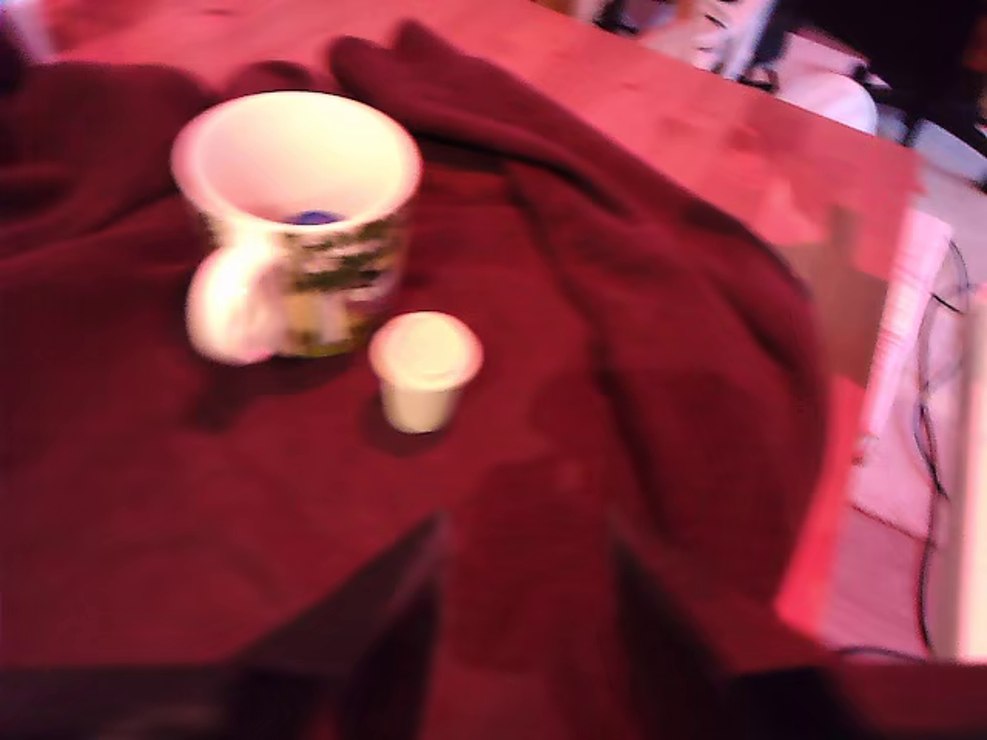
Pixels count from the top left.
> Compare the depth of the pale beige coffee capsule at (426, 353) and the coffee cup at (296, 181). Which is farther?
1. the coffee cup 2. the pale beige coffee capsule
1.
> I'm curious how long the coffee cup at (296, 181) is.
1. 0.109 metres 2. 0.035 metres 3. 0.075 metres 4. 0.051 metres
1.
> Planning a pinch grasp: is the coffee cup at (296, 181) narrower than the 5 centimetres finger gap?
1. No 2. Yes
1.
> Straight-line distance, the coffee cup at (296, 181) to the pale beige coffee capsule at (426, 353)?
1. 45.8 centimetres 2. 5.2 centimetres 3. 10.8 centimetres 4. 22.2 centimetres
3.
